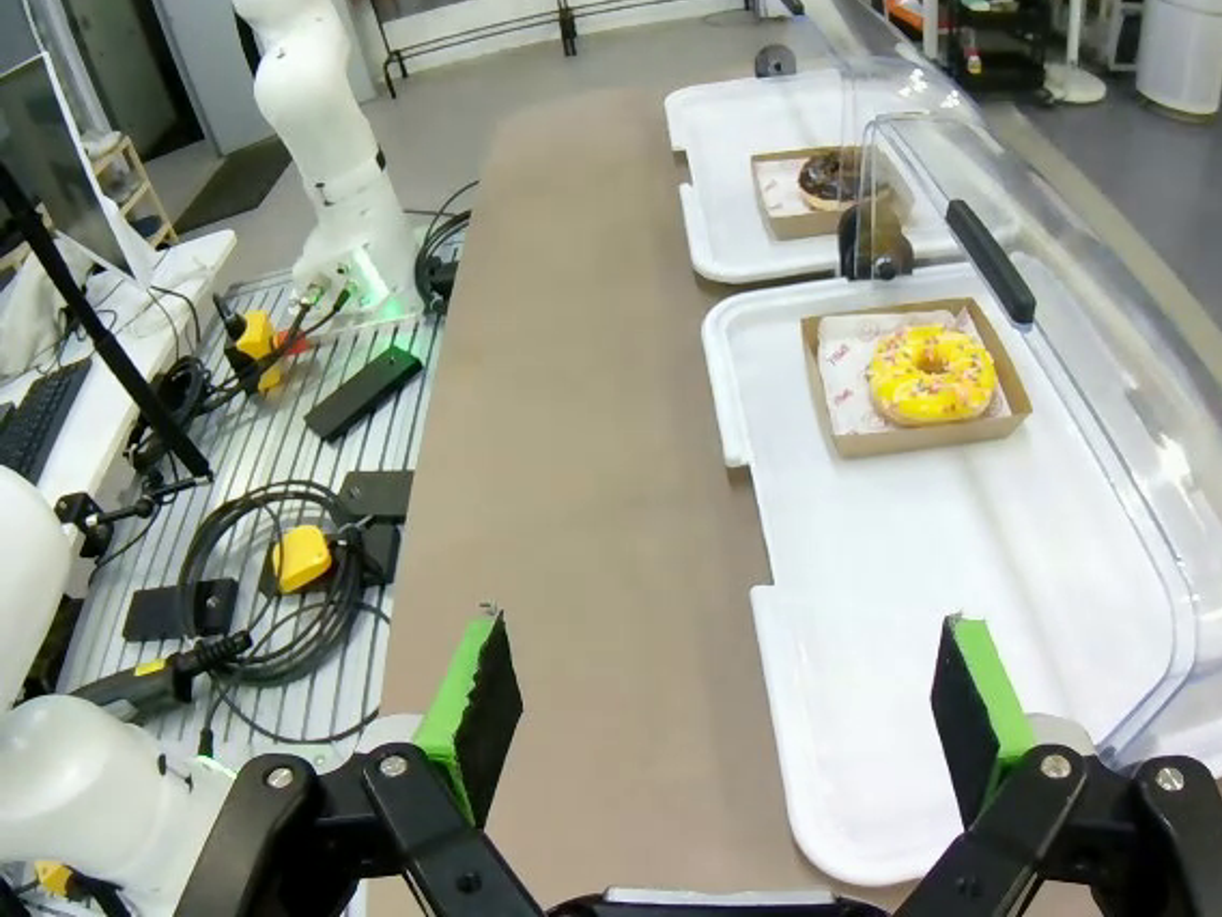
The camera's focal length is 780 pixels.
<question>Suppose a cable pulls the metal grid and the yellow donut toward the lens at the same speed. Does the yellow donut arrive first?</question>
<answer>Yes.</answer>
<question>Using a heat-style depth colormap where near is light and far is dark, would the metal grid or the yellow donut be the darker patch? Answer the metal grid or the yellow donut.</question>
<answer>The metal grid.</answer>
<question>If the yellow donut and the metal grid traded places in a tray, with the metal grid moving to where the yellow donut is, which way in the image would the metal grid move, right or left?</question>
<answer>Right.</answer>
<question>After a vertical flip of this frame, where would the yellow donut appear: right or left?</question>
<answer>Right.</answer>
